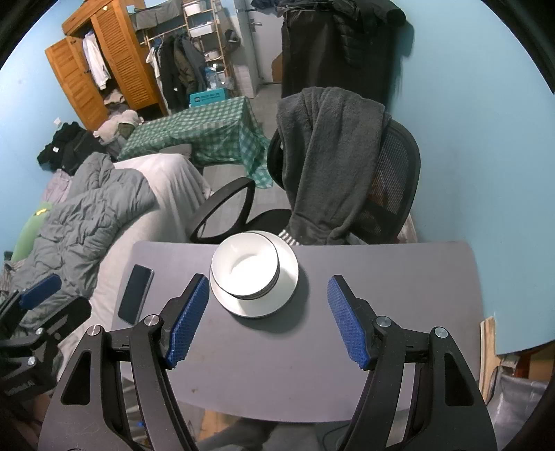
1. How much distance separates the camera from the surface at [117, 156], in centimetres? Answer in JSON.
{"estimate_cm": 133.7}
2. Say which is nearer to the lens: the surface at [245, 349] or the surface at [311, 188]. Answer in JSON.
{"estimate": "surface at [245, 349]"}
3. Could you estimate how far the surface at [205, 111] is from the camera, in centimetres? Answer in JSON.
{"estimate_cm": 138.8}
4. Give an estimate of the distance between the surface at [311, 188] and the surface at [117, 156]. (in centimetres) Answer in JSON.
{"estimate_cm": 161.8}
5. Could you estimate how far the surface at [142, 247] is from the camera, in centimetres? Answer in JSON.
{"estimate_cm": 47.3}
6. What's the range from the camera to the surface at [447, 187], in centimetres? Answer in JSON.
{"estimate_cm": 45.3}
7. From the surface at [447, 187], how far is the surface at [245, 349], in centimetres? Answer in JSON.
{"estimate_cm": 66.5}
